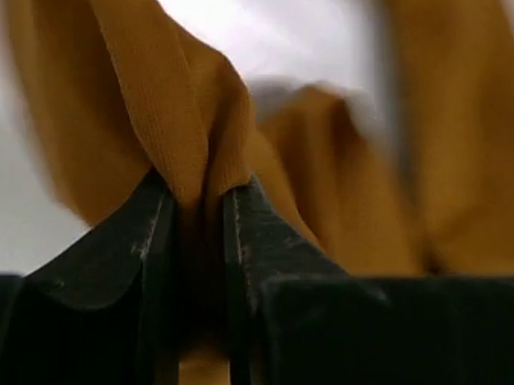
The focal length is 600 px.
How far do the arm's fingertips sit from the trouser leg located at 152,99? 0.027 metres from the fingertips.
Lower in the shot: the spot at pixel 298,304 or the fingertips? The spot at pixel 298,304 is lower in the shot.
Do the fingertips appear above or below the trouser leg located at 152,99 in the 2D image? In the 2D image, the fingertips are below the trouser leg located at 152,99.
